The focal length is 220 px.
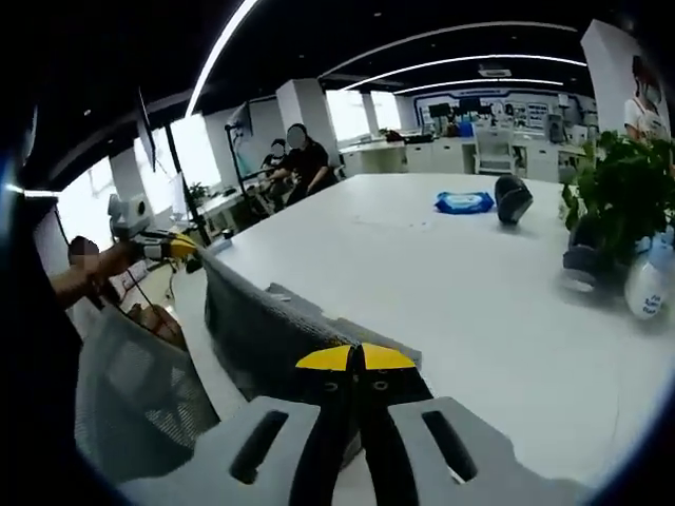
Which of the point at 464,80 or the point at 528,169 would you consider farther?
the point at 464,80

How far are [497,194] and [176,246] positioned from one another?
765 millimetres

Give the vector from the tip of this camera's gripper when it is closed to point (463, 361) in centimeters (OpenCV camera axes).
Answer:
(13.0, 8.8, 9.6)

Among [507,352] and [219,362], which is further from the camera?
[219,362]

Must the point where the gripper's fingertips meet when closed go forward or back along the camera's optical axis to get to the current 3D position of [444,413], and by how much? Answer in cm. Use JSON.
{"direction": "back", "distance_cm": 8.0}

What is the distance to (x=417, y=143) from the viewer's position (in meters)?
2.613

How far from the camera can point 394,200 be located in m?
0.781

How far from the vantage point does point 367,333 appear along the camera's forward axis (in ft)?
1.001

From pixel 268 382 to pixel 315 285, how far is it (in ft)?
0.793

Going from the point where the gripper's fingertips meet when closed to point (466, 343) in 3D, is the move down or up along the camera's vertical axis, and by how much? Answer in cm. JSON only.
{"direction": "down", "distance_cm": 7.4}

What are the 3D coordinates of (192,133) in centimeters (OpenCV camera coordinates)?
(-319.1, -228.4, 324.6)

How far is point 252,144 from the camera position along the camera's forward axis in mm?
4095

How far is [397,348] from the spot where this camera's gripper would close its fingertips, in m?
0.172

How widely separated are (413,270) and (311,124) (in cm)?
454.5

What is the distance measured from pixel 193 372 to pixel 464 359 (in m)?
0.438

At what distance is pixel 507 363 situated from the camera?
195 mm

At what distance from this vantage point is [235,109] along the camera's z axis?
12.489 feet

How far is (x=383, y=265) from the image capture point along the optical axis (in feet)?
1.490

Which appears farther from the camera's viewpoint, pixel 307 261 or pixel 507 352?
pixel 307 261

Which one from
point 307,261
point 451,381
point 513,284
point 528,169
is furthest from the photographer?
point 528,169

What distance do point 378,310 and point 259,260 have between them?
407mm

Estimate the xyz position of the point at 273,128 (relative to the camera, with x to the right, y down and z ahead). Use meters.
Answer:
(-1.728, -2.678, 4.347)

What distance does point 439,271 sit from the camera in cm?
39.2

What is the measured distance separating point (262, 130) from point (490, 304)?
203.81 inches

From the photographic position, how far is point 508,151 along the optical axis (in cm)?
192.3

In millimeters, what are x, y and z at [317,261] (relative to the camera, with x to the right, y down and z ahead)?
(-75, 38, 525)

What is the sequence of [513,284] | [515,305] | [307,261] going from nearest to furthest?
1. [515,305]
2. [513,284]
3. [307,261]
